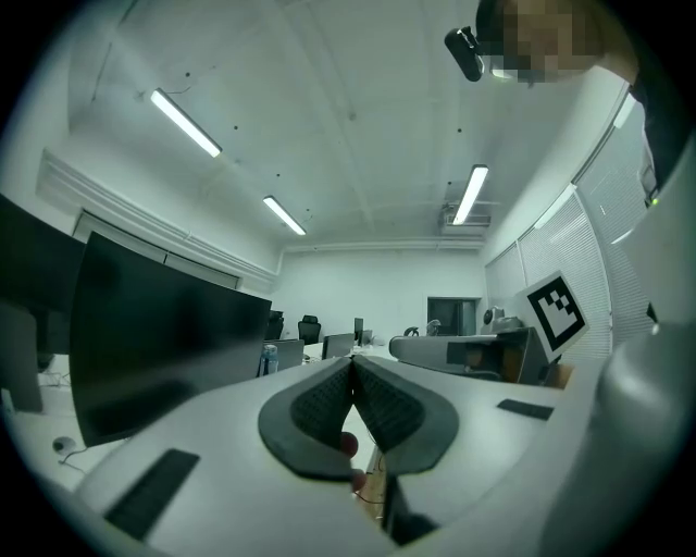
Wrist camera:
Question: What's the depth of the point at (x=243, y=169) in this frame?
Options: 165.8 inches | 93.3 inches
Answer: 93.3 inches

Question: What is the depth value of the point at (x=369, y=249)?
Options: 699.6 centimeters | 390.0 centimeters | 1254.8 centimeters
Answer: 390.0 centimeters

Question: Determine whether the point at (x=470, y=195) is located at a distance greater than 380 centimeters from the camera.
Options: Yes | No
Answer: No

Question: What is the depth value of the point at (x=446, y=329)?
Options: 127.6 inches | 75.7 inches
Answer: 127.6 inches

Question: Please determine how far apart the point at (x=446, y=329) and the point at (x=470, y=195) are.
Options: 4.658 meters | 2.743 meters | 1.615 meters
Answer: 2.743 meters

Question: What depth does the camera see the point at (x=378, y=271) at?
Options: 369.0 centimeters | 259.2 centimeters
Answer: 369.0 centimeters

